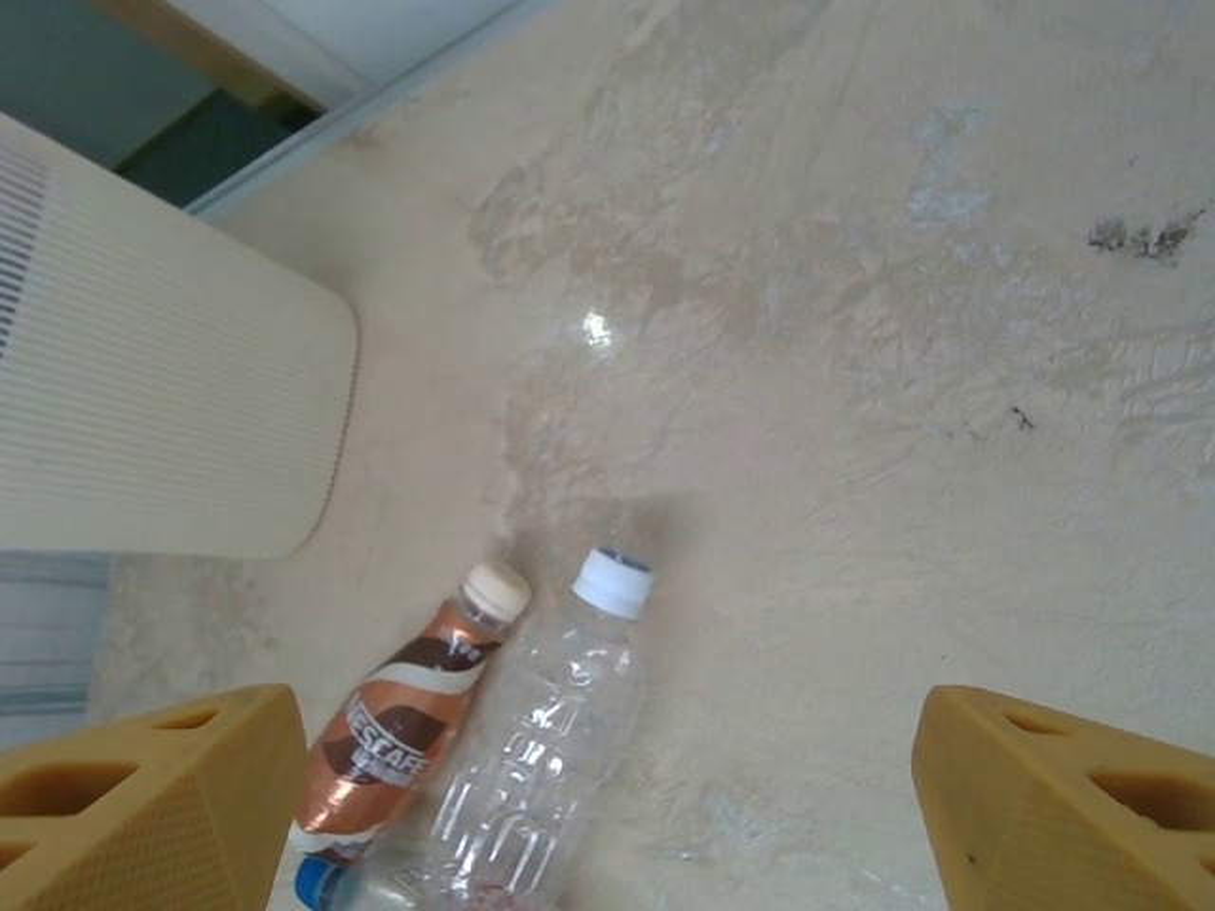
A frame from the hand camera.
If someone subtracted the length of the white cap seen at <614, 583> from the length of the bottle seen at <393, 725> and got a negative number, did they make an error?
Yes
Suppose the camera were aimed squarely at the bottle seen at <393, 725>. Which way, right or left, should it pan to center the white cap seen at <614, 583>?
Right
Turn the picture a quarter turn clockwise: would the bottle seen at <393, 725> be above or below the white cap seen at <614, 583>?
Above
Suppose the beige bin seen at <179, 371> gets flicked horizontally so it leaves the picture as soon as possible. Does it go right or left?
Left
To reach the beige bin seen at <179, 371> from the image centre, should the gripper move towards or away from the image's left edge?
Towards
